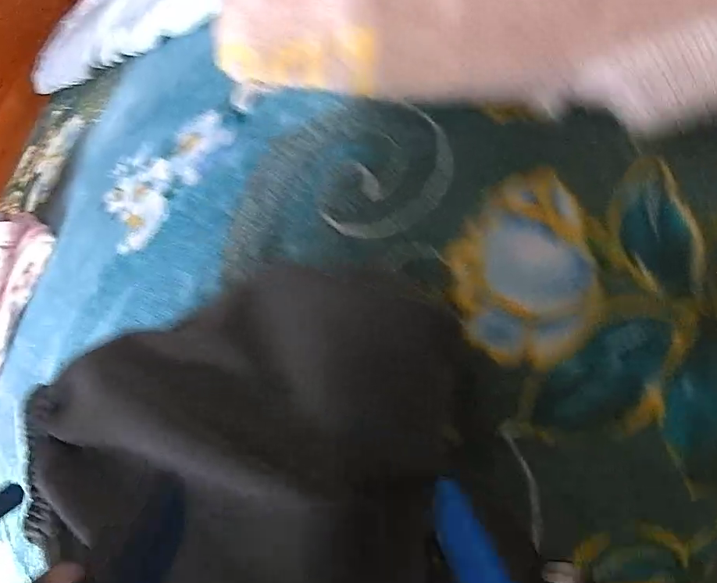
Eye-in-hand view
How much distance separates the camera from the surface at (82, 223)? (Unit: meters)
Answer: Roughly 0.513 m from the viewpoint.
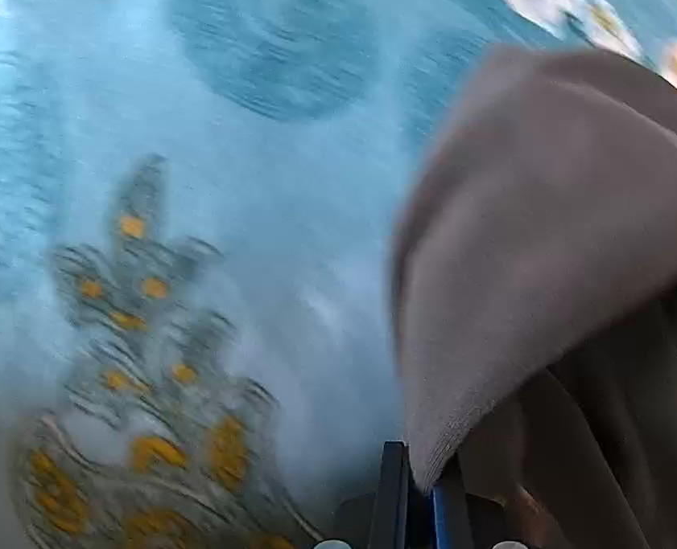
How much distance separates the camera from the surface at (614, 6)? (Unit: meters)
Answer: Roughly 0.338 m from the viewpoint.
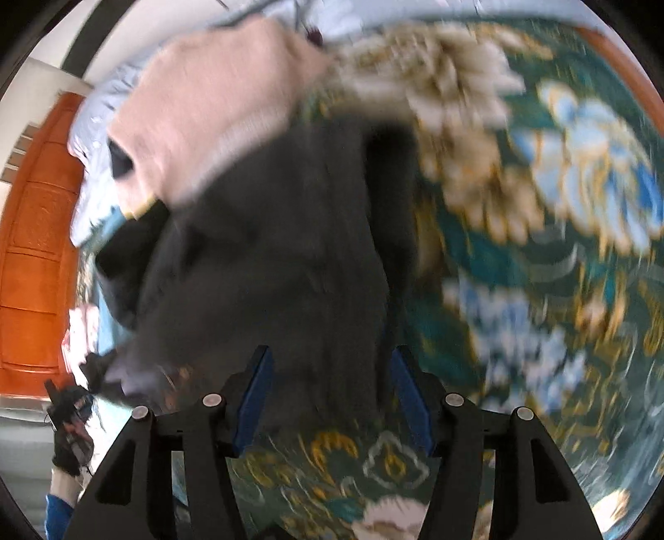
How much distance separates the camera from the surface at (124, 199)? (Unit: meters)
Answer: Roughly 0.381 m from the viewpoint.
